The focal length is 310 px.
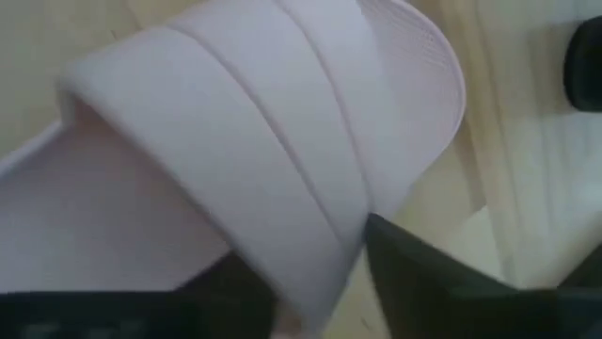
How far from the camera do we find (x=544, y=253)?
22.5 centimetres

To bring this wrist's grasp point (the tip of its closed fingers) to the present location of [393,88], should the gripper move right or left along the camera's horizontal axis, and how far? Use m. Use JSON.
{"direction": "right", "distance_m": 0.028}

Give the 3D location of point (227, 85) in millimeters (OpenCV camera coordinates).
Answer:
(-20, -23, 82)

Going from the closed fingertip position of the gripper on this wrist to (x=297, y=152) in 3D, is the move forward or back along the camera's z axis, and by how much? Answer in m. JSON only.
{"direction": "back", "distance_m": 0.018}

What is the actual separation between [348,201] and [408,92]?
59 mm

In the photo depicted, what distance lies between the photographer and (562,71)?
0.665ft

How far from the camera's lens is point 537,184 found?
0.689 feet

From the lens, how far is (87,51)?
10.4 centimetres

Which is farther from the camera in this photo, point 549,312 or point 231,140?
point 231,140

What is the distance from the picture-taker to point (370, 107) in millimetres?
115

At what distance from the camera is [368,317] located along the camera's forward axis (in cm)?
16.9

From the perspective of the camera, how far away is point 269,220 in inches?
3.27

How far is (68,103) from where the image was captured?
0.327 ft

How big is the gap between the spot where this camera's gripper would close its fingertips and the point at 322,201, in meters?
0.017

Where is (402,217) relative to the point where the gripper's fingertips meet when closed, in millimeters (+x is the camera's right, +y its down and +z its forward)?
(46, 7, 59)

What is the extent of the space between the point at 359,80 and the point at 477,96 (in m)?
0.104

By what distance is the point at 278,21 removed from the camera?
0.315ft

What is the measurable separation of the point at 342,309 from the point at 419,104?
0.110m

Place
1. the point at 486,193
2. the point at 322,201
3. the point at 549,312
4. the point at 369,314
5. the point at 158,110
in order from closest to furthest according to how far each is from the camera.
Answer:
the point at 549,312 < the point at 158,110 < the point at 322,201 < the point at 369,314 < the point at 486,193

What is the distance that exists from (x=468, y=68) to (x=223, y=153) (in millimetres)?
157

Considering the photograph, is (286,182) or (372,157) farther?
(372,157)

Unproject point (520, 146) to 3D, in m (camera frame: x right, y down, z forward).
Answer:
(0.144, -0.016, 0.198)

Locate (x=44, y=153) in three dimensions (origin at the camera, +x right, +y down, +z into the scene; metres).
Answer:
(-0.085, -0.006, 0.100)

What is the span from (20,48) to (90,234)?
0.212 ft

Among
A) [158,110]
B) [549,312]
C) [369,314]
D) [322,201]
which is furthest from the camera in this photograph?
[369,314]

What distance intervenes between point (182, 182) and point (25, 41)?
0.257ft
